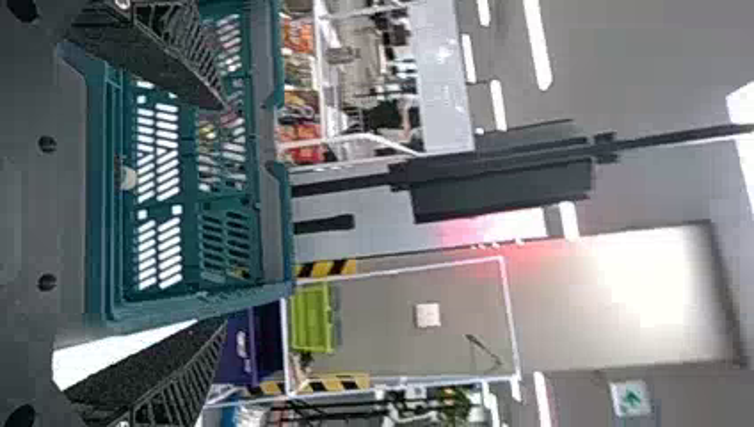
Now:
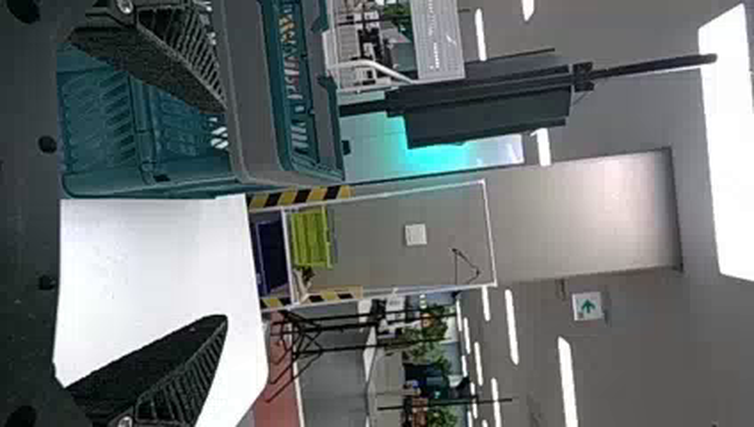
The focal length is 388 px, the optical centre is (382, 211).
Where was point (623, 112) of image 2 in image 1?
[652, 182]
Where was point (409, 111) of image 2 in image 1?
[415, 185]
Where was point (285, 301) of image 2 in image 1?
[282, 388]
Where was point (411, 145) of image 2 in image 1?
[419, 220]
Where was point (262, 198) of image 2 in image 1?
hidden
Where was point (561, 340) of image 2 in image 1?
out of view
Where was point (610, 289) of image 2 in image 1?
[657, 379]
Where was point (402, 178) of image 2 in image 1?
[414, 252]
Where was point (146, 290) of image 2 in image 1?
out of view
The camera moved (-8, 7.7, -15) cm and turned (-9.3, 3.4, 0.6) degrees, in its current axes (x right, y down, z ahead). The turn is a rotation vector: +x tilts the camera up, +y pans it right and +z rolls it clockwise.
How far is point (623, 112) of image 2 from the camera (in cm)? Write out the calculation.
Match in image 1: (652, 182)
Lens distortion: small
Corrected for the turn = (652, 182) rotated by (9.3, -3.4, -0.6) degrees = (625, 117)
Disparity in y = 117 - 112 = 5 px, too small to triangulate
Estimated depth ~ 273.9 cm
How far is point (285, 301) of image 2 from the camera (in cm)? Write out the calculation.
Match in image 1: (282, 388)
Lens distortion: small
Corrected for the turn = (282, 388) rotated by (9.3, -3.4, -0.6) degrees = (265, 320)
Disparity in x = 265 - 285 = -20 px
Pixels from centre = 265 - 382 = -117 px
Depth = (focal length * move right - pixels from centre * move ahead) / disparity = (388 * (-8) - (-117) * (-15)) / (-20) = (-3104 - 1755) / (-20) = -4859 / (-20) = 242.9 cm
